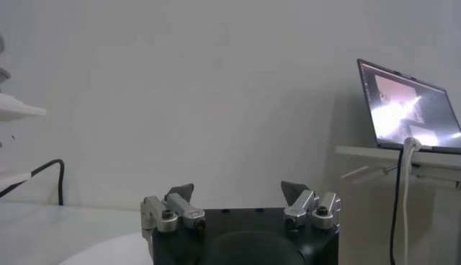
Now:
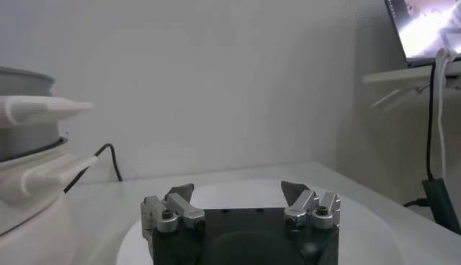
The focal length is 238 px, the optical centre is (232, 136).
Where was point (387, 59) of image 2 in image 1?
[358, 135]
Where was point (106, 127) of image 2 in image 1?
[63, 141]
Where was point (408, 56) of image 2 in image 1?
[378, 137]
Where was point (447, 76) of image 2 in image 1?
[413, 164]
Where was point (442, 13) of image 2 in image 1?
[407, 106]
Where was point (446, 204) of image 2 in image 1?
out of view
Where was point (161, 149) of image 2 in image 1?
[119, 178]
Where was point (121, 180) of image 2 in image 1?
[62, 204]
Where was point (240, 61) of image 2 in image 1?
[223, 106]
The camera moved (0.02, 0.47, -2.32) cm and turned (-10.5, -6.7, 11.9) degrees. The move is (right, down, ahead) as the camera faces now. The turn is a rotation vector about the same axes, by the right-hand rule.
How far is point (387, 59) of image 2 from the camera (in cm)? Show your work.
Same point in image 1: (358, 135)
Lens distortion: small
With the camera's turn undone = (358, 135) rotated by (10.5, 6.7, -11.9) degrees = (392, 57)
Parallax in x = 392 − 387 = 5 px, too small to triangulate
Depth by eye ≈ 66.0 cm
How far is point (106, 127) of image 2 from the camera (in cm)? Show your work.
Same point in image 1: (63, 141)
Lens distortion: small
With the camera's turn undone = (63, 141) rotated by (10.5, 6.7, -11.9) degrees = (102, 128)
Parallax in x = 102 − 106 = -4 px, too small to triangulate
Depth by eye ≈ 55.9 cm
